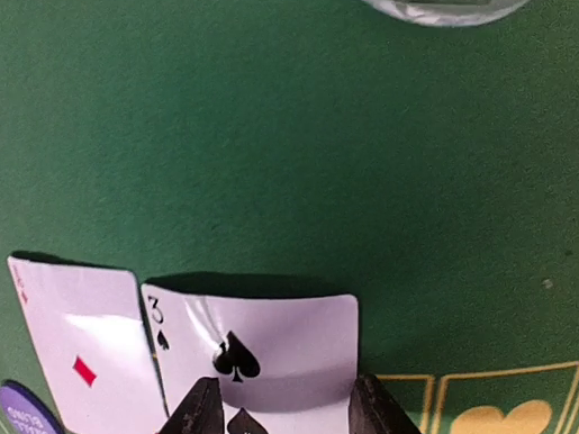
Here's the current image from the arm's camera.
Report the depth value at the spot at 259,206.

Its depth is about 8.9 cm.

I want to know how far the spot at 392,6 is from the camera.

The camera is 7.0 cm from the spot at 392,6.

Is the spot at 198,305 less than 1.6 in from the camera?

nope

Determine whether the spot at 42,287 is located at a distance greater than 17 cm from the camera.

nope

